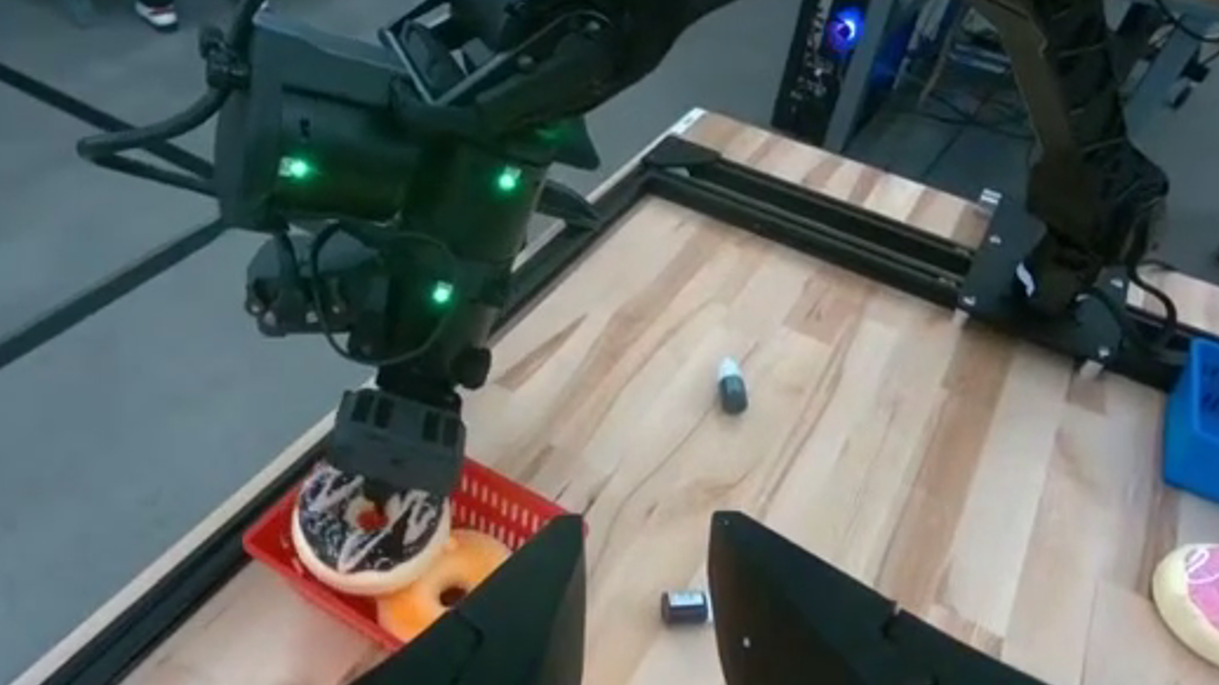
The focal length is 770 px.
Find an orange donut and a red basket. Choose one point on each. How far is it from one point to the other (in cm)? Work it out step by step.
Orange donut: pixel (410, 606), depth ≈ 40.5 cm
Red basket: pixel (495, 507), depth ≈ 44.2 cm
Gap in the image plane ≈ 6.3 cm
Depth gap = 44.2 − 40.5 = 3.7 cm
Total distance = √(gap in the image plane² + depth gap²) = √(6.3² + 3.7²) = 7.3 cm
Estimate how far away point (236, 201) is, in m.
0.288
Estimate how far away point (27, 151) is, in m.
2.286
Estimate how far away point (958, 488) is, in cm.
53.0
